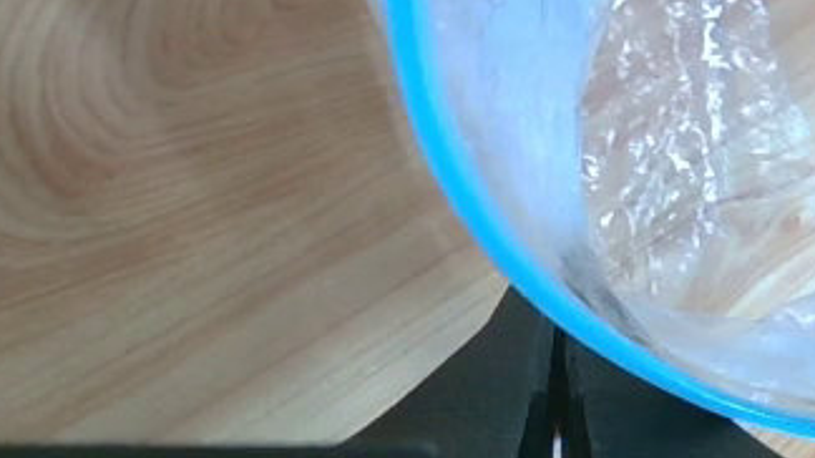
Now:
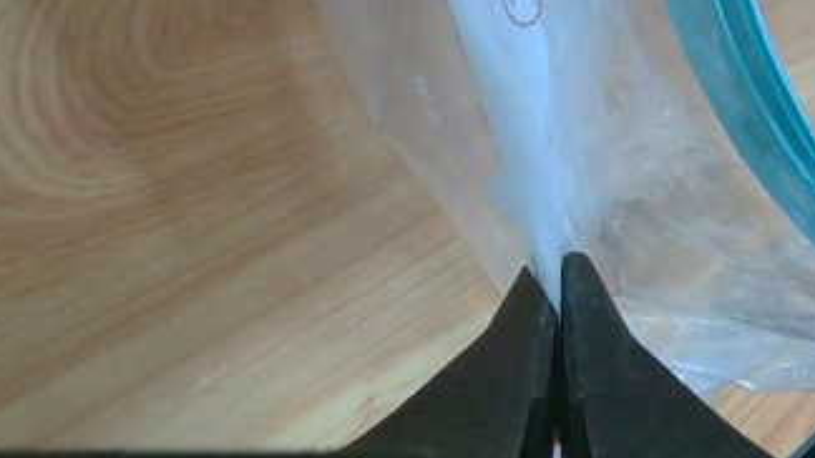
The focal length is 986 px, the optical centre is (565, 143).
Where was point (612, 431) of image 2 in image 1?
on the gripper
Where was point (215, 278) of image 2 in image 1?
[221, 326]
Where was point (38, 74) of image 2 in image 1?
[19, 96]
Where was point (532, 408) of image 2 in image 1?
on the gripper
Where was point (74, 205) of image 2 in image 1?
[60, 247]
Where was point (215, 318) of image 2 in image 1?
[220, 371]
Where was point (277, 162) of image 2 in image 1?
[293, 193]
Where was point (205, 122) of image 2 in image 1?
[211, 149]
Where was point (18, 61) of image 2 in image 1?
out of view
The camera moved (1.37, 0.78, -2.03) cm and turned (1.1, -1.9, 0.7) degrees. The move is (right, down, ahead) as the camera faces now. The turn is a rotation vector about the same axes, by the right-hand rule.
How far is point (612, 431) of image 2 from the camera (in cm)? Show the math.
Match in image 1: it moves with the camera, so can't triangulate
Depth: about 8.2 cm
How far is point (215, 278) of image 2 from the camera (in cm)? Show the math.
Match in image 1: (221, 326)
Lens distortion: small
With the camera's turn undone = (221, 326) rotated by (-1.1, 1.9, -0.7) degrees = (258, 348)
Disparity in y = 348 - 278 = 70 px
Pixels from centre = 348 - 143 = 205 px
Depth = (focal length * move down - pixels from centre * move ahead) / disparity = (986 * 0.78 - 205 * (-2.03)) / 70 = (769.08 - (-416.15)) / 70 = 1185.23 / 70 = 16.9 cm
